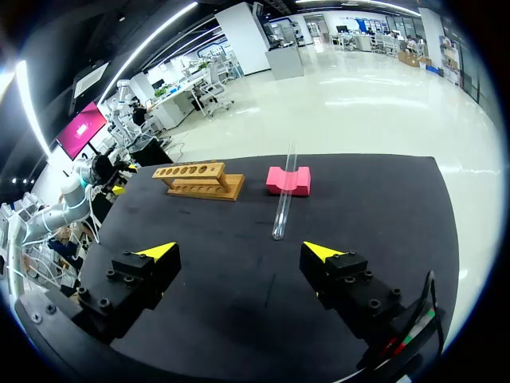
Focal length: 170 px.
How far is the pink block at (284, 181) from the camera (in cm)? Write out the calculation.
Physical span ≈ 8.3 cm
Edge pixels: (266, 181), (310, 181)
Span in pixels = 310 - 266 = 44 px
Depth = focal length · physical span / span in pixels = 170 · 8.3 / 44 = 32.1 cm
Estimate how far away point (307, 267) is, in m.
0.09
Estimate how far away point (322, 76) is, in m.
2.63
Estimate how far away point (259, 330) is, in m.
0.18
